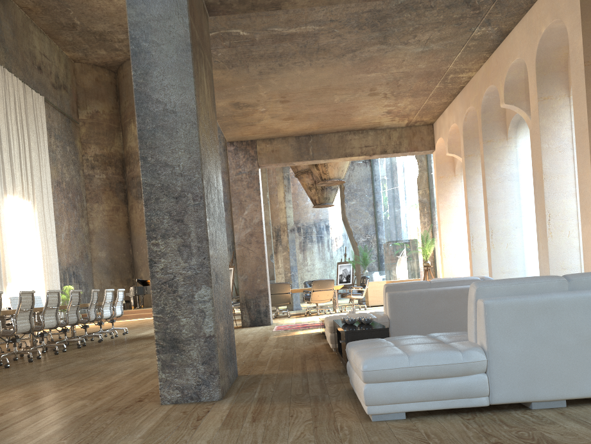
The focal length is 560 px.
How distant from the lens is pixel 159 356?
3952 millimetres

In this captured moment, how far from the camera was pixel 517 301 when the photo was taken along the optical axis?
120 inches

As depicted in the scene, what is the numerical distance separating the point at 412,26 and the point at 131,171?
2111 cm

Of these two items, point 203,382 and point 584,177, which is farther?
point 584,177

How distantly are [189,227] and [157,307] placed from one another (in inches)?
24.2

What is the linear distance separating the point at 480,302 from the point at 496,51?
20.3 feet

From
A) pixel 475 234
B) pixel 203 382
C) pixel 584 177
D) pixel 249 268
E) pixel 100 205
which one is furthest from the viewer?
pixel 100 205

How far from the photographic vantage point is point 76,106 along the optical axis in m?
25.9

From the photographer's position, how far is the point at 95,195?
25919mm

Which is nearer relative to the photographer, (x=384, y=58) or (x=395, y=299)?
(x=395, y=299)

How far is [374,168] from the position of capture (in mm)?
28188

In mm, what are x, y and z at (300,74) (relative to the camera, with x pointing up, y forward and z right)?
(2125, 8648, 72)

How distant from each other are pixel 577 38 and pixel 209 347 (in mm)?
4917

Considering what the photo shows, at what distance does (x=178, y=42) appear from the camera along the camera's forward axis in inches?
165

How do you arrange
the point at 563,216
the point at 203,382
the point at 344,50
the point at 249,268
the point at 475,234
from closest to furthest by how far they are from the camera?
1. the point at 203,382
2. the point at 563,216
3. the point at 344,50
4. the point at 475,234
5. the point at 249,268

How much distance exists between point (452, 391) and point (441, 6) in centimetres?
527

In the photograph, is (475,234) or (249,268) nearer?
(475,234)

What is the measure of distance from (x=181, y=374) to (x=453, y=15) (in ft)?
18.1

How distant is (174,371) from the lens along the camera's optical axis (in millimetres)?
3939

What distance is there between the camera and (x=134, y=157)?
26273 millimetres

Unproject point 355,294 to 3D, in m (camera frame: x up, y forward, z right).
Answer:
(-1.87, 14.47, 1.54)

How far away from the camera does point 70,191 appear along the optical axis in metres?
23.9

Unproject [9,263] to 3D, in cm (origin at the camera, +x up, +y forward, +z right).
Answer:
(-129, 1763, -903)
